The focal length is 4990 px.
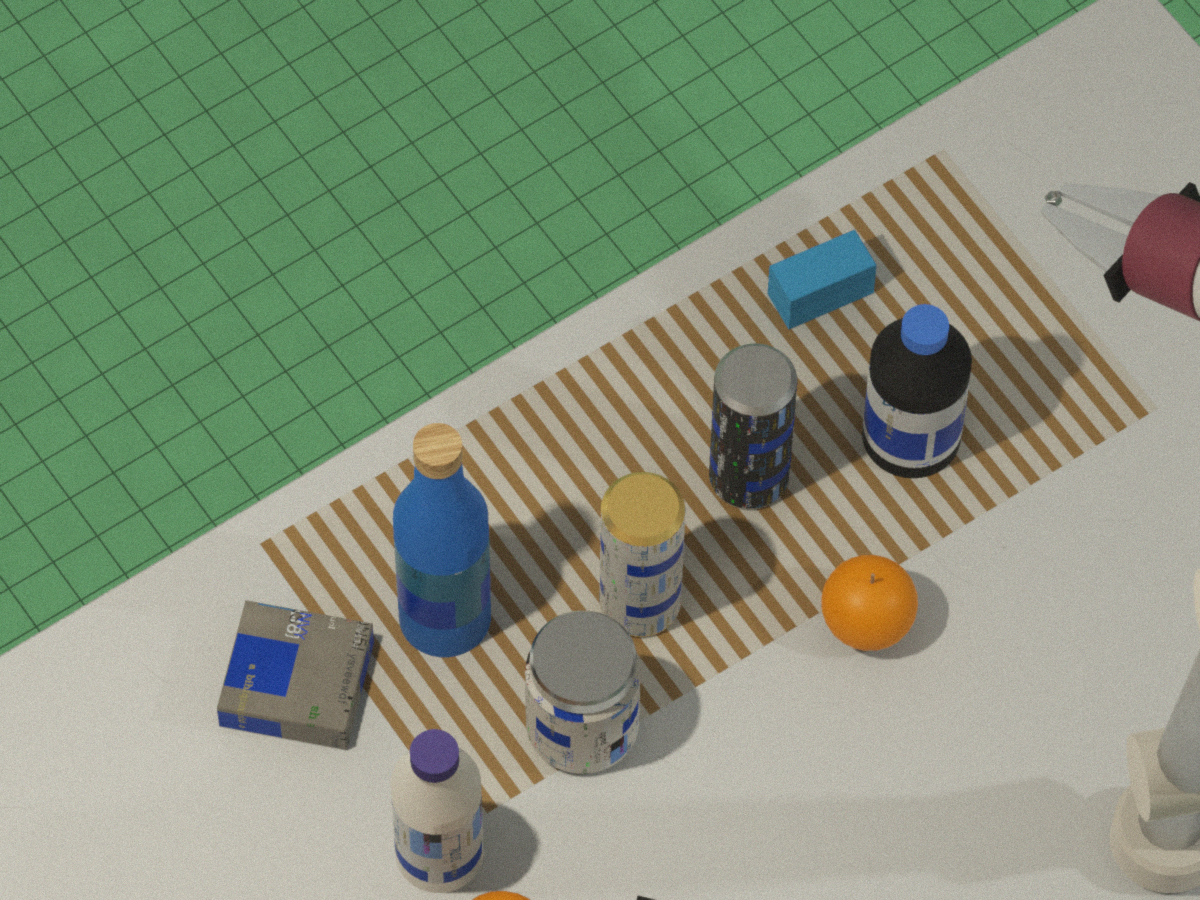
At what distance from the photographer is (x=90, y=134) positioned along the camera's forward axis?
418.5 cm

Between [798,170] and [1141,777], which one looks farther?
[798,170]

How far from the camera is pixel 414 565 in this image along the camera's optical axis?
3.13 metres

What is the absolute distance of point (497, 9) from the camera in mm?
4249

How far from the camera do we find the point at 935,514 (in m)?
3.28

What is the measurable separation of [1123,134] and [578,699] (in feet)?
2.03

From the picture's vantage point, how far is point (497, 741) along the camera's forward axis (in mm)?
3202

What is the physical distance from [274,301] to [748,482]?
0.95 meters

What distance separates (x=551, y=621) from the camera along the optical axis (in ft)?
10.27

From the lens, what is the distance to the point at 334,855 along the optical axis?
3163 millimetres

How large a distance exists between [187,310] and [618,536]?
1052 millimetres

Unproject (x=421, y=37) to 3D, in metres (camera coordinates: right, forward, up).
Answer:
(-0.151, 4.235, 0.350)

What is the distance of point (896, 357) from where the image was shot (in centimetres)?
320.2

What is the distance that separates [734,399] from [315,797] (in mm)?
368

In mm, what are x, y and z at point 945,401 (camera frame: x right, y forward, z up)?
(222, 3213, 31)

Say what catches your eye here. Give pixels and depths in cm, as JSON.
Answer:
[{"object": "jar", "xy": [582, 692], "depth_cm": 310.7}, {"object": "can", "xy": [752, 425], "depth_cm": 318.1}]

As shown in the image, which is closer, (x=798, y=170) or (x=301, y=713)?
(x=301, y=713)

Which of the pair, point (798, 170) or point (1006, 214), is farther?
point (798, 170)
